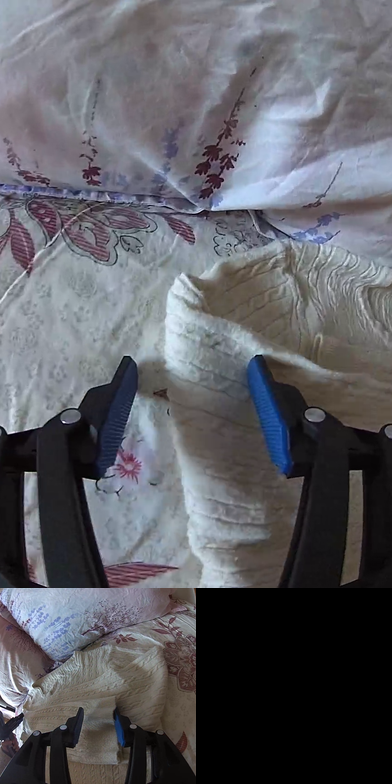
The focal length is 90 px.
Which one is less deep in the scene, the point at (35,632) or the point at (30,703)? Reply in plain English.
The closer one is the point at (35,632).
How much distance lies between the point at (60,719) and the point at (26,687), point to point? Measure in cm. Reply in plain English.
They're about 26.4 centimetres apart.
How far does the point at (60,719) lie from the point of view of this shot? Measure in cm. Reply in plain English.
The point at (60,719) sits about 14.5 centimetres away.
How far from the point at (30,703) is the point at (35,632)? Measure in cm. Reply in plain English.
I get 26.1 centimetres.
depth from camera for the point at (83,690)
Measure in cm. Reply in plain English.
It's 15.8 centimetres away.
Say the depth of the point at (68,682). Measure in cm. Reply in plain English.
Approximately 20.5 centimetres.
